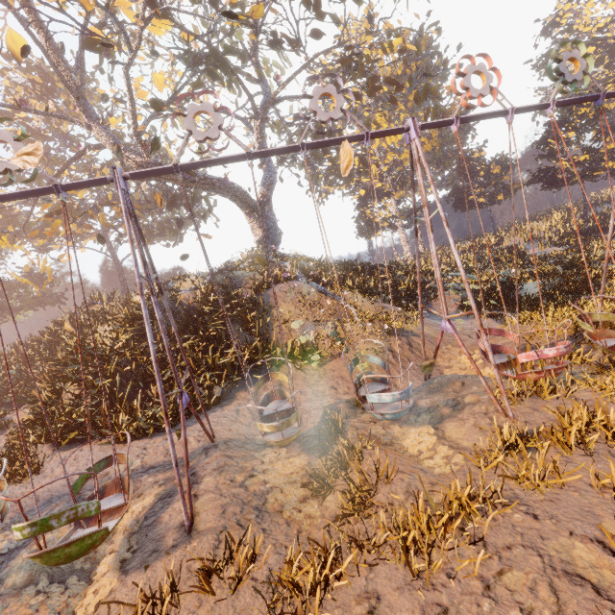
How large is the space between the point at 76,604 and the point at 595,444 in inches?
328

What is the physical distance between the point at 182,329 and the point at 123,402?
3.29 m

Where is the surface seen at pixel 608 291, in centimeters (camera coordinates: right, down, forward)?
(1222, -64, 1247)

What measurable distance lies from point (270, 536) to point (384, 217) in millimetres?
41987

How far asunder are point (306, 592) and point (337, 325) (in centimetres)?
1034

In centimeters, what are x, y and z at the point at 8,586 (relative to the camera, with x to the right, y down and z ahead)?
(-466, 435, 479)

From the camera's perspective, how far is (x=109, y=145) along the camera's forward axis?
51.0ft

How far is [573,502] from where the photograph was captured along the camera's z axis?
3.89m

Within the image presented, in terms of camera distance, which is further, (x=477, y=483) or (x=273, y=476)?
(x=273, y=476)

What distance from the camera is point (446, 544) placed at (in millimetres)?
3559

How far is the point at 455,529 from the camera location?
3883 mm

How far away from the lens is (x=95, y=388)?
1081cm

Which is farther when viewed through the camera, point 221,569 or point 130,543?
point 130,543

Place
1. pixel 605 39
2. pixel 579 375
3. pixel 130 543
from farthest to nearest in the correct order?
pixel 605 39
pixel 579 375
pixel 130 543

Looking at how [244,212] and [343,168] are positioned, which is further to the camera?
[244,212]

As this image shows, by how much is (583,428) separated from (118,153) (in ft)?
31.9

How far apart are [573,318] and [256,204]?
17995 mm

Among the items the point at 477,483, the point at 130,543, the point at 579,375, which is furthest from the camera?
the point at 579,375

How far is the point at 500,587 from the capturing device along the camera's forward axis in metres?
3.15

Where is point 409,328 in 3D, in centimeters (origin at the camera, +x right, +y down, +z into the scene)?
(413, 83, 1240)

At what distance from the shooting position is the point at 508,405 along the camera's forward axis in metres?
5.79

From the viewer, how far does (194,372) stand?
11141 mm

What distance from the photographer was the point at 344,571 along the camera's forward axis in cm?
370
